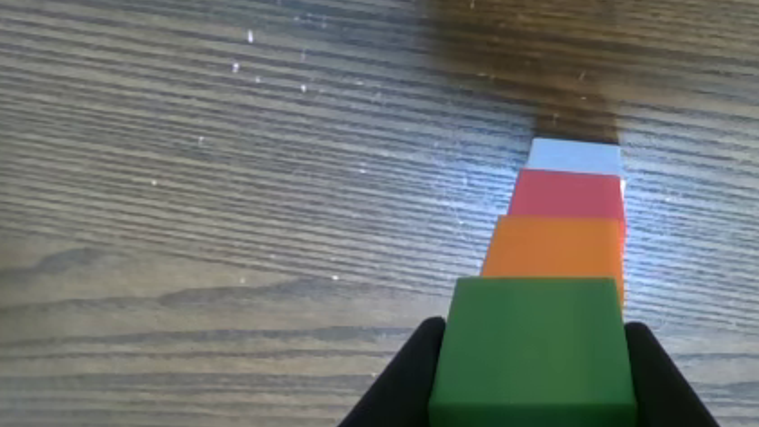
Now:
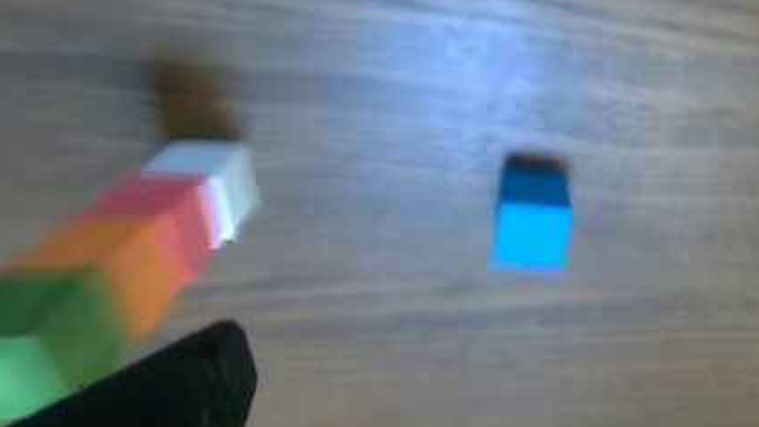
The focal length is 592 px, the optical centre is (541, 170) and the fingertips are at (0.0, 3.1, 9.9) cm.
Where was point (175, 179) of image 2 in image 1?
[590, 179]
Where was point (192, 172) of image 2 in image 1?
[593, 173]
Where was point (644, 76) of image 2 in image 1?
out of view
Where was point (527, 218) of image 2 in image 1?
out of view
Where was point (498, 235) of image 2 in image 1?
out of view
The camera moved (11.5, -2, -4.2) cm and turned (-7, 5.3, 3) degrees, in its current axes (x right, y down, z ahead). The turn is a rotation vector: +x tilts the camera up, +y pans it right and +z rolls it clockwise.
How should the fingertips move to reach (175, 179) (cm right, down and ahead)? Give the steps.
Match in image 1: (590, 179)
Lens distortion: small
Without the rotation = (590, 179) rotated by (7, -5.3, -3) degrees = (534, 105)
Parallax in x = 534 - 175 = 359 px
Pixels from centre = 534 - 541 = -7 px
Depth = (focal length * move right - pixels from centre * move ahead) / parallax = (592 * 11.5 - (-7) * (-4.2)) / 359 = (6808 - 29.4) / 359 = 6778.6 / 359 = 18.9 cm
Right of the camera = (x - centre x) * depth / focal length = (175 - 541) * 18.9 / 592 = -11.7 cm
Down from the camera = (y - centre y) * depth / focal length = (179 - 170) * 18.9 / 592 = 0.3 cm
From the fingertips = (right, down, depth) - fingertips = (-11.7, 0.3, 18.9) - (0.0, 3.1, 9.9) = (-11.7, -2.8, 9.0) cm
Between the fingers? no
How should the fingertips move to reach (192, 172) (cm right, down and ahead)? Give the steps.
Match in image 1: (593, 173)
Lens distortion: small
Without the rotation = (593, 173) rotated by (7, -5.3, -3) degrees = (536, 99)
Parallax in x = 536 - 192 = 344 px
Pixels from centre = 536 - 541 = -5 px
Depth = (focal length * move right - pixels from centre * move ahead) / parallax = (592 * 11.5 - (-5) * (-4.2)) / 344 = (6808 - 21) / 344 = 6787 / 344 = 19.7 cm
Right of the camera = (x - centre x) * depth / focal length = (192 - 541) * 19.7 / 592 = -11.6 cm
Down from the camera = (y - centre y) * depth / focal length = (172 - 170) * 19.7 / 592 = 0.1 cm
From the fingertips = (right, down, depth) - fingertips = (-11.6, 0.1, 19.7) - (0.0, 3.1, 9.9) = (-11.6, -3.0, 9.8) cm
Between the fingers? no
